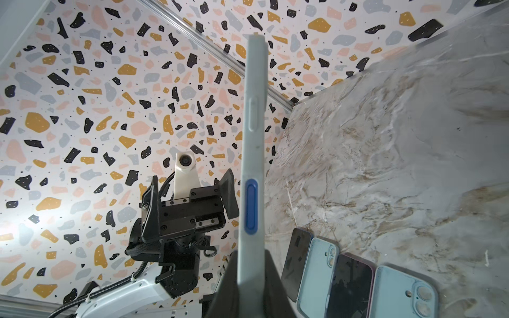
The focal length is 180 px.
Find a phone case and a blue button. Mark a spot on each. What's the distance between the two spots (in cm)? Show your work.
Phone case: pixel (313, 296), depth ≈ 37.4 cm
Blue button: pixel (251, 186), depth ≈ 7.7 cm
Gap across the image ≈ 29.3 cm
Depth gap = 37.4 - 7.7 = 29.7 cm
Total distance = √(gap across the image² + depth gap²) = √(29.3² + 29.7²) = 41.7 cm
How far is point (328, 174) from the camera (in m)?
0.49
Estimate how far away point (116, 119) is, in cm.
66.8
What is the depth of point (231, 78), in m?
0.82
